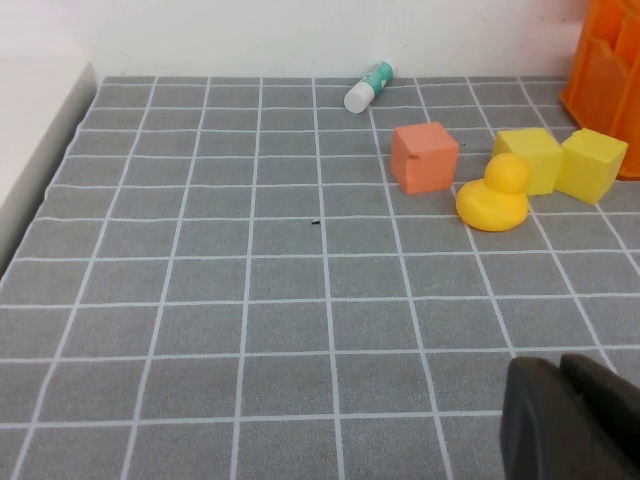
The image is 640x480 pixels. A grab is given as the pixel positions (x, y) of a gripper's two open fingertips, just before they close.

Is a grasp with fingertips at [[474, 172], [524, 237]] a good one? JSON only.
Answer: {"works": true}

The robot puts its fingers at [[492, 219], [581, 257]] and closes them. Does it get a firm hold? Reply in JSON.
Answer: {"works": false, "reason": "finger_hits_object"}

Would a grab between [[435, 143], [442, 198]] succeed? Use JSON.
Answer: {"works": true}

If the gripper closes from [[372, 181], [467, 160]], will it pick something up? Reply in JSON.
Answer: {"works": true}

